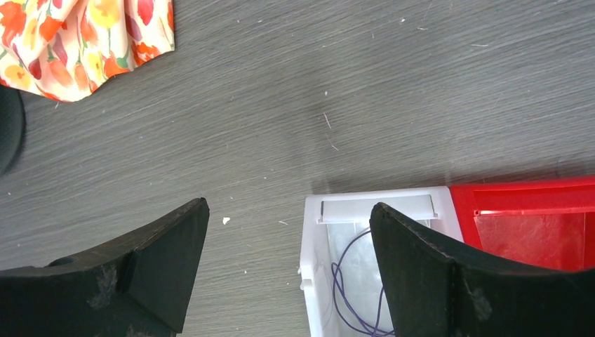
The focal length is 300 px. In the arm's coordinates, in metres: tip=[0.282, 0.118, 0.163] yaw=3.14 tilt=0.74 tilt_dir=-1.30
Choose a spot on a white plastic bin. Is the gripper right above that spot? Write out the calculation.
White plastic bin: pixel (335, 212)
Going straight down, the gripper lands at: (328, 165)
Gap right in the image ~ 0.012 m
Gap up in the image ~ -0.035 m
Image right, in the arm's axes = (cos(yaw), sin(yaw)) = (cos(3.14), sin(3.14)) = (-1.000, 0.002)
Image up, in the arm's axes = (-sin(yaw), cos(yaw)) = (-0.002, -1.000)
Move = gap right * image right + gap up * image up = 0.012 * (-1.000, 0.002) + (-0.035) * (-0.002, -1.000) = (-0.012, 0.035) m
New position = tip + move = (0.282, 0.118) + (-0.012, 0.035) = (0.270, 0.153) m
Length of the move = sqrt((-0.012)**2 + 0.035**2) = 0.037 m
Lined up (within 0.02 m)? 0.037 >= 0.02, so no
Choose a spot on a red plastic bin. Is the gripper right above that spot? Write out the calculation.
Red plastic bin: pixel (513, 227)
Going straight down, the gripper lands at: (328, 165)
Gap right in the image ~ 0.165 m
Gap up in the image ~ -0.051 m
Image right, in the arm's axes = (cos(yaw), sin(yaw)) = (cos(3.14), sin(3.14)) = (-1.000, 0.002)
Image up, in the arm's axes = (-sin(yaw), cos(yaw)) = (-0.002, -1.000)
Move = gap right * image right + gap up * image up = 0.165 * (-1.000, 0.002) + (-0.051) * (-0.002, -1.000) = (-0.165, 0.051) m
New position = tip + move = (0.282, 0.118) + (-0.165, 0.051) = (0.117, 0.169) m
Length of the move = sqrt((-0.165)**2 + 0.051**2) = 0.173 m
Lined up (within 0.02 m)? 0.173 >= 0.02, so no
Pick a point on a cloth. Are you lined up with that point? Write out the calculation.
Cloth: pixel (77, 41)
Going straight down, the gripper lands at: (328, 165)
Gap right in the image ~ -0.253 m
Gap up in the image ~ 0.124 m
Image right, in the arm's axes = (cos(yaw), sin(yaw)) = (cos(3.14), sin(3.14)) = (-1.000, 0.002)
Image up, in the arm's axes = (-sin(yaw), cos(yaw)) = (-0.002, -1.000)
Move = gap right * image right + gap up * image up = -0.253 * (-1.000, 0.002) + 0.124 * (-0.002, -1.000) = (0.253, -0.125) m
New position = tip + move = (0.282, 0.118) + (0.253, -0.125) = (0.535, -0.007) m
Length of the move = sqrt(0.253**2 + (-0.125)**2) = 0.282 m
Lined up (within 0.02 m)? 0.282 >= 0.02, so no
